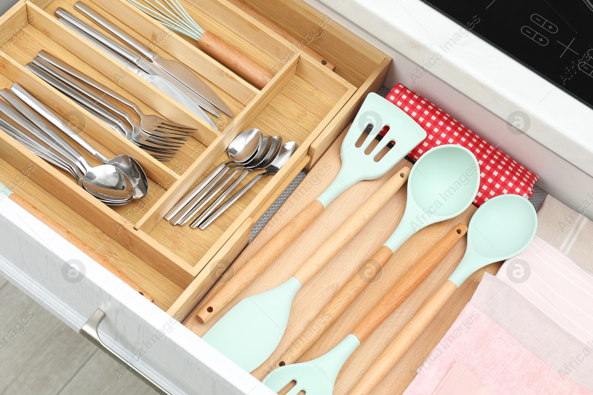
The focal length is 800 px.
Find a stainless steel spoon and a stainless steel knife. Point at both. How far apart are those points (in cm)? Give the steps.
Stainless steel spoon: at (115, 161), depth ≈ 81.1 cm
Stainless steel knife: at (135, 59), depth ≈ 85.7 cm
Offset across the image ≈ 11.2 cm
Depth offset = 85.7 - 81.1 = 4.6 cm
Straight-line distance = √(offset across the image² + depth offset²) = √(11.2² + 4.6²) = 12.1 cm
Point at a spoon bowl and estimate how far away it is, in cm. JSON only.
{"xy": [437, 189], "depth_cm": 84.2}
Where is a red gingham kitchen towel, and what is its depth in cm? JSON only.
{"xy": [461, 136], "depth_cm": 85.3}
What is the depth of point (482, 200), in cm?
84.7
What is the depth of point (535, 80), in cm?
76.5
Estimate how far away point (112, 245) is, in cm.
81.0
